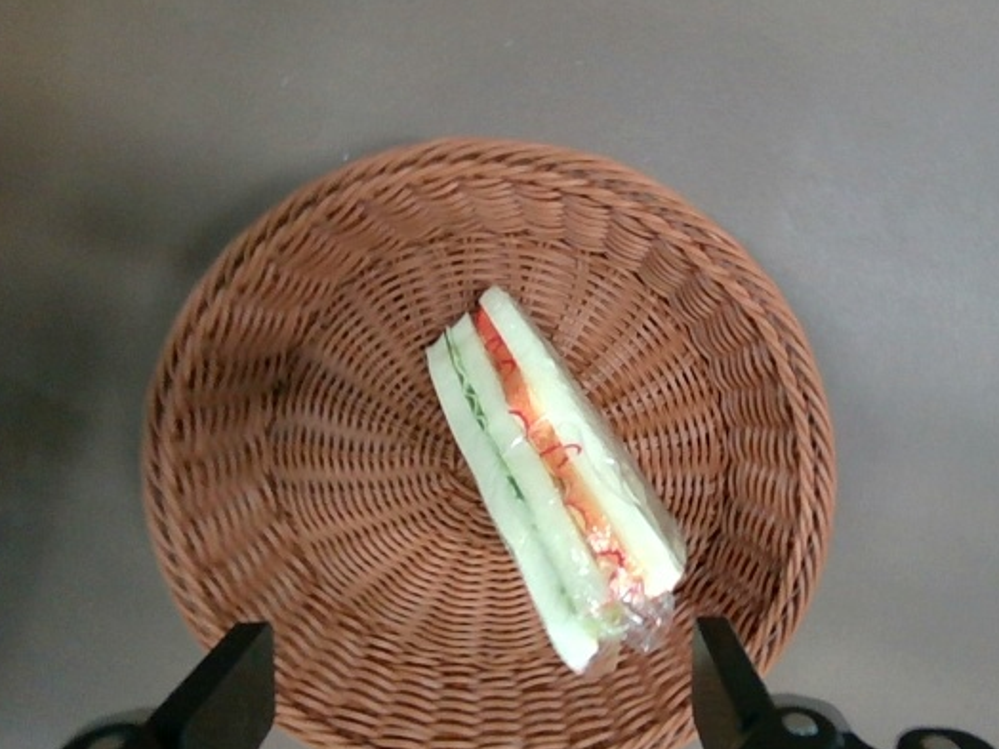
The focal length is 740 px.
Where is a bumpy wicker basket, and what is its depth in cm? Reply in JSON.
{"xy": [281, 464], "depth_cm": 34.9}
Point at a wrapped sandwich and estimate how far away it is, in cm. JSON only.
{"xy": [550, 473], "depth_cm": 26.8}
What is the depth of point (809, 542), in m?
0.315
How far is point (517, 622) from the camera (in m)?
0.365
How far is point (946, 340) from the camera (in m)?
0.358
